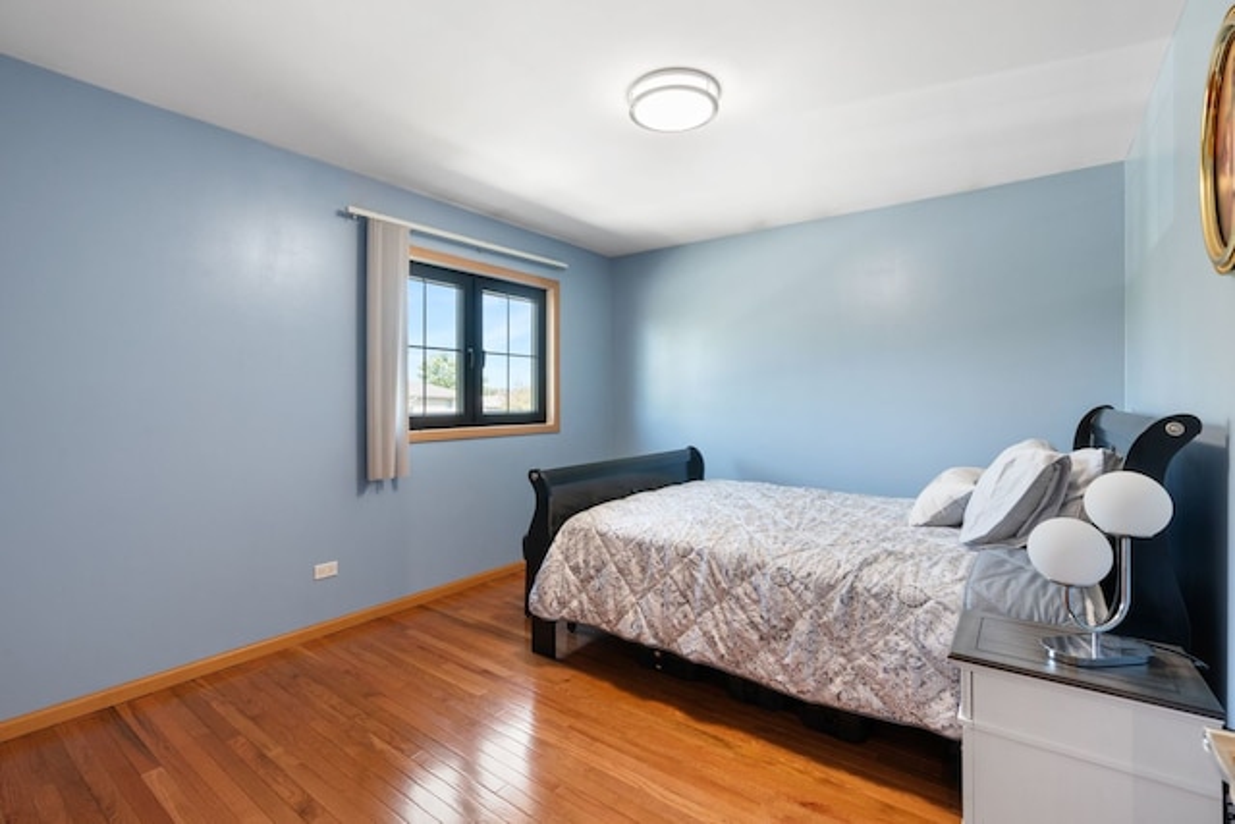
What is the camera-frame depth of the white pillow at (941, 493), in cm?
236.3
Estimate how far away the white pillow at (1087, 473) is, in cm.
184.2
